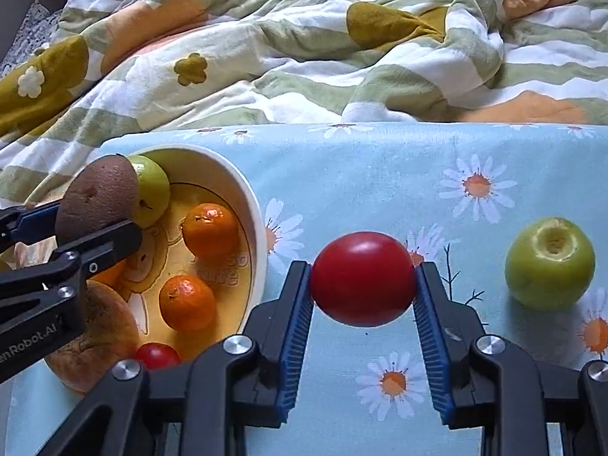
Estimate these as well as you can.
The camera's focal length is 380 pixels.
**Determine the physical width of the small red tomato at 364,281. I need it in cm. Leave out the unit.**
3.1

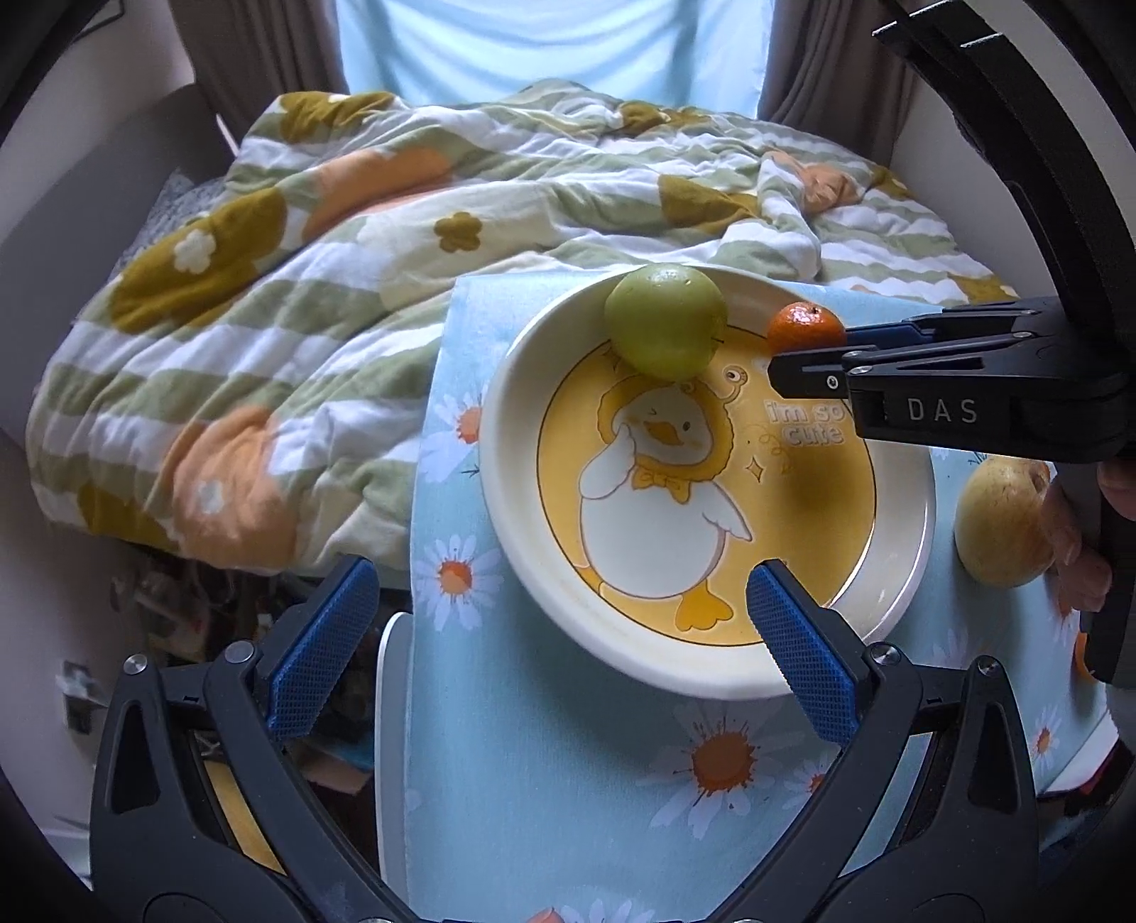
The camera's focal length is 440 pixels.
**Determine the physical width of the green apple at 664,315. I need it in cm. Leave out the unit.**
5.2

